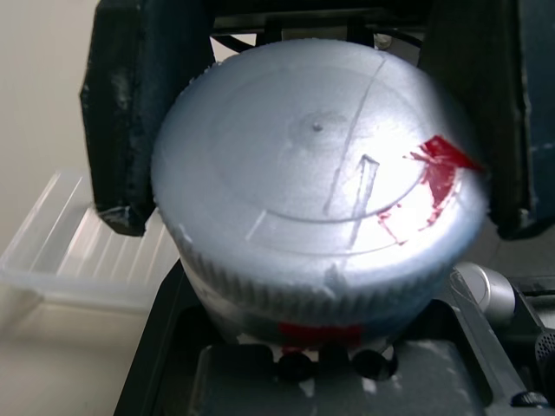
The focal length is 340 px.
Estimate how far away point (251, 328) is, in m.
0.06
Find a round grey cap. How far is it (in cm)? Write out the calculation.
Pixel: (321, 195)
Opposite edges: (153, 182), (482, 182)
Size in pixels = 482 − 153 = 329 px
Actual size ≈ 5.6 cm
Depth = focal length × actual size ÷ size in pixels = 340 × 5.6 ÷ 329 = 5.8 cm
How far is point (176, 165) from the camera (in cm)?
6.1
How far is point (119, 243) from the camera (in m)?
0.24
